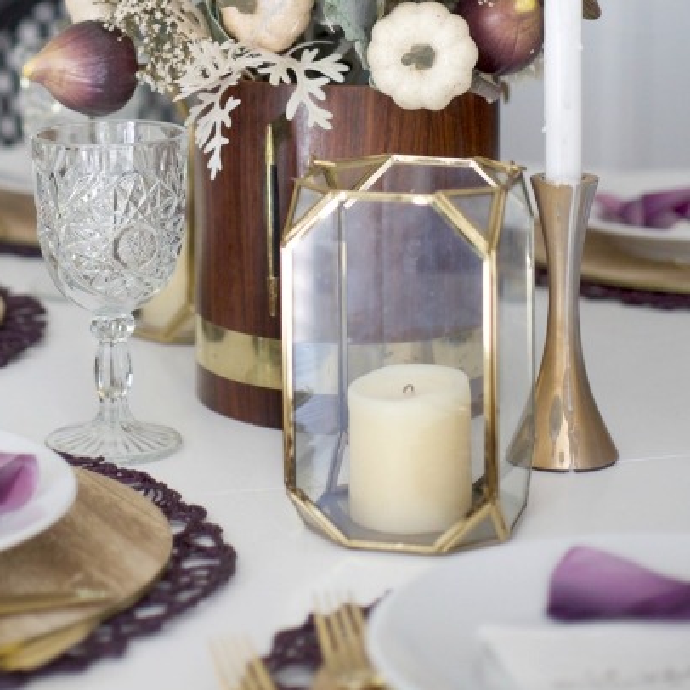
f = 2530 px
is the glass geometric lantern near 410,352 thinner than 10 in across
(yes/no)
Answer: Yes
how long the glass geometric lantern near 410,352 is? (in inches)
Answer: About 7 in
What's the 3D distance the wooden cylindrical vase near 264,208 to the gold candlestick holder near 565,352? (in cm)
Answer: About 18 cm
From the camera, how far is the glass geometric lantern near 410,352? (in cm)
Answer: About 120 cm
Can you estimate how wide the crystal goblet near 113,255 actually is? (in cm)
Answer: About 7 cm
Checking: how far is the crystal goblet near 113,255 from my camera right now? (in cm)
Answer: About 127 cm
